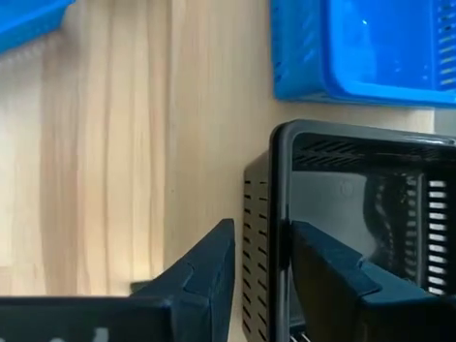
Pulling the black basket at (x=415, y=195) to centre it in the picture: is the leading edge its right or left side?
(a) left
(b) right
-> (a)
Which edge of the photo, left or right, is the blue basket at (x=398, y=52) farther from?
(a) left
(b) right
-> (a)
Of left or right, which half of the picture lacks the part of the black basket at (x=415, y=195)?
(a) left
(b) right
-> (a)
